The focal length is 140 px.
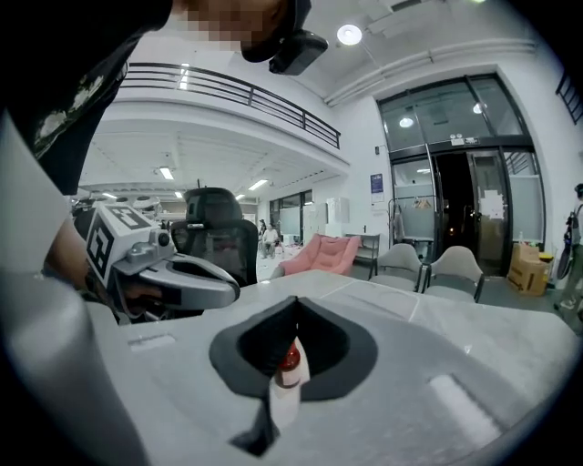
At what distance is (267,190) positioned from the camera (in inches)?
238.44

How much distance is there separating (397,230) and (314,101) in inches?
173.31

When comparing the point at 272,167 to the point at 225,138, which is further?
the point at 272,167

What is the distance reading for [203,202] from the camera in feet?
1.857

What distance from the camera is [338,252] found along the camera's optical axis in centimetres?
161.7

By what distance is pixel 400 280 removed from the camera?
4.182ft

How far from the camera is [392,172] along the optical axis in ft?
9.740

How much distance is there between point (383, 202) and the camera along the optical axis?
3050 millimetres

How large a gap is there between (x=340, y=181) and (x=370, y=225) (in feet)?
5.305

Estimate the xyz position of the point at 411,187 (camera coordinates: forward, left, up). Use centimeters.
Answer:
(269.6, -283.2, 98.1)

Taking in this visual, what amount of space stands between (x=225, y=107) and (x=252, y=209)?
17.872ft

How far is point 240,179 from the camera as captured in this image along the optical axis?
186.03 inches

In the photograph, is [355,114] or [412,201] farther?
[355,114]

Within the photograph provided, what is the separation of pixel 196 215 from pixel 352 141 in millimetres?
4446

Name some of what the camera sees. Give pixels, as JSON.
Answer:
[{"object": "small bottle", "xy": [288, 359]}]

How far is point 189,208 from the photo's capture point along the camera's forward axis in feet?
1.783

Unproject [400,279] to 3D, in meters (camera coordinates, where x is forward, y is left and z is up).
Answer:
(1.291, -1.201, -0.596)

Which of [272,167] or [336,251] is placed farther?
[272,167]
